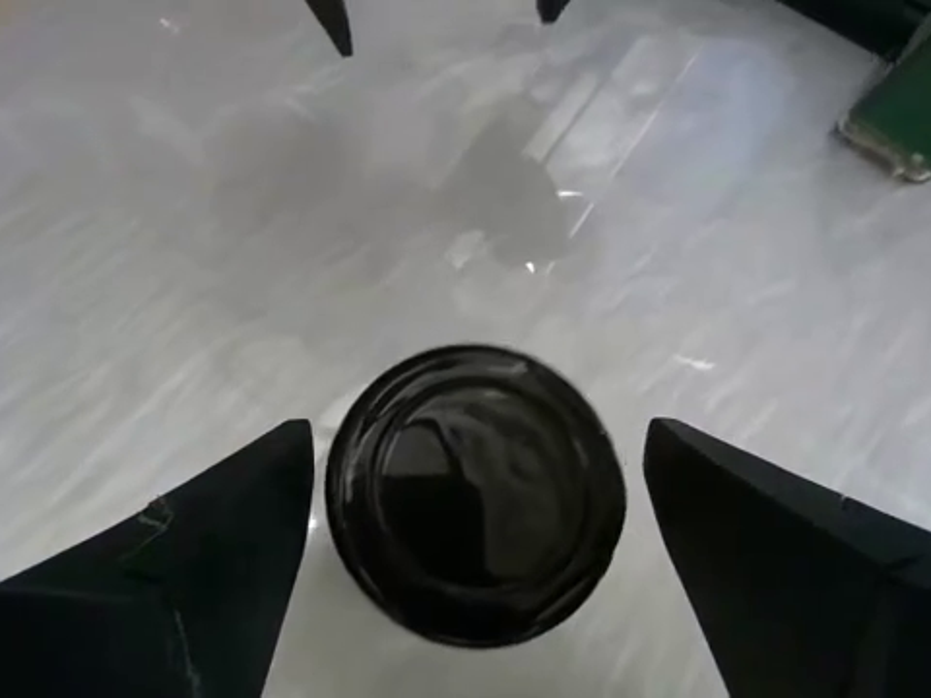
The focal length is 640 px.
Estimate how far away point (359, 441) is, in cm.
9.8
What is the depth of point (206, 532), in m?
0.067
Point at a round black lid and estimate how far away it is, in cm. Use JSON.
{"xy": [474, 477], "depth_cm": 9.5}
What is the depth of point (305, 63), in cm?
24.7
